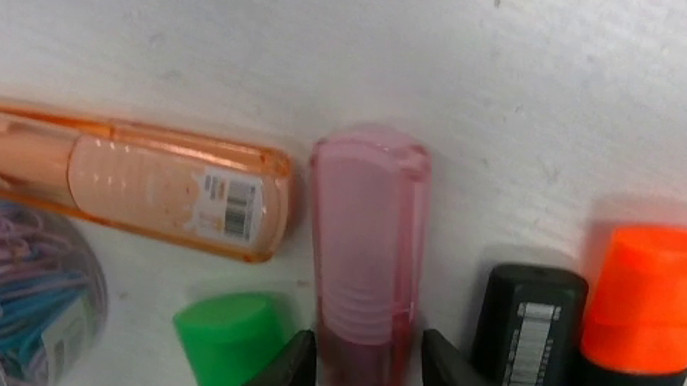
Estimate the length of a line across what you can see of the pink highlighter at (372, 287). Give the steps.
Physical span: about 2.4 cm
Endpoints: (315, 287), (418, 287)
Span in pixels = 418 - 315 = 103 px
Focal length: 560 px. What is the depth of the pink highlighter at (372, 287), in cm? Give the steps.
Distance from the camera = focal length * physical span / span in pixels = 560 * 2.4 / 103 = 13.0 cm
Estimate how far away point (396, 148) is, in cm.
11.8
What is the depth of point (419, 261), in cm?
13.6
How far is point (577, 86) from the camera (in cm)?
12.1
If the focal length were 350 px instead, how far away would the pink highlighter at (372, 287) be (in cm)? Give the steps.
Distance from the camera = focal length * physical span / span in pixels = 350 * 2.4 / 103 = 8.2 cm
